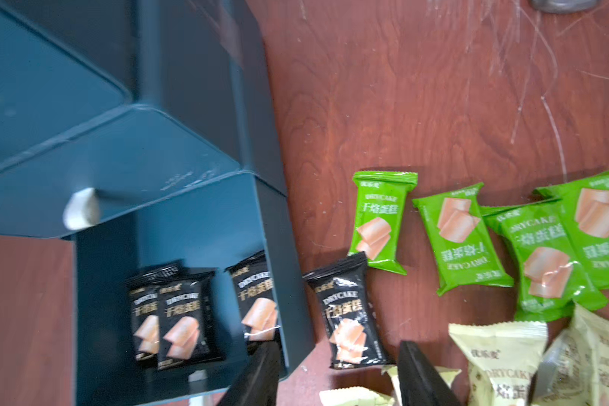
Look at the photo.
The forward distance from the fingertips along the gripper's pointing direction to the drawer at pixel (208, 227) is 16.2 cm.
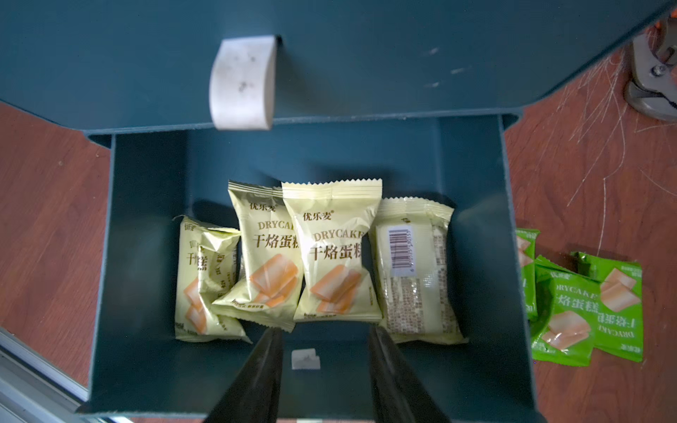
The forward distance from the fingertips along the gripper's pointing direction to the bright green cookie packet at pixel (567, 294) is 8.3 cm.
